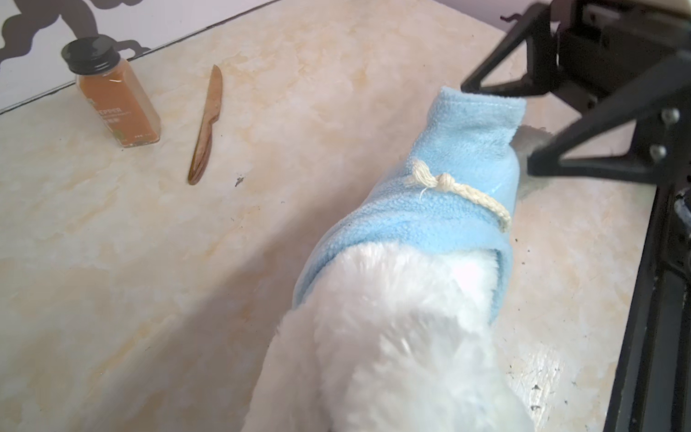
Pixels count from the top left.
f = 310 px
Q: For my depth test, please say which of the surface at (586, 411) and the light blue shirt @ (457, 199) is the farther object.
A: The surface at (586, 411).
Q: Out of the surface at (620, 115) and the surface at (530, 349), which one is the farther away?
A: The surface at (530, 349).
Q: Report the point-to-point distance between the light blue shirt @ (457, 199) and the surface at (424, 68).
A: 43.9cm.
